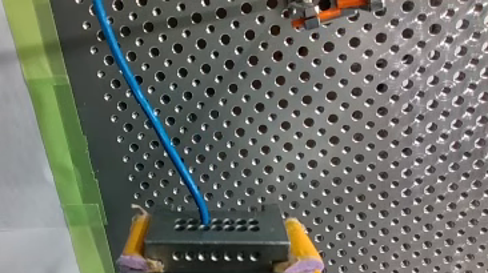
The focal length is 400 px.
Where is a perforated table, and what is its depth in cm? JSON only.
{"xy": [340, 165], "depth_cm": 36.2}
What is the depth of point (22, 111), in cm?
37.1
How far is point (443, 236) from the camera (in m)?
0.383
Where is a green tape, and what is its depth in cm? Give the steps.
Position in the image: (54, 133)
Endpoints: (45, 149), (84, 138)
Size in the image = √((84 - 45)² + (149 - 138)²) = 41 px
Physical size ≈ 4.0 cm
Distance from the camera = focal length × physical size / size in the image = 400 × 4.0 / 41 = 39.0 cm
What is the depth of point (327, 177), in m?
0.368
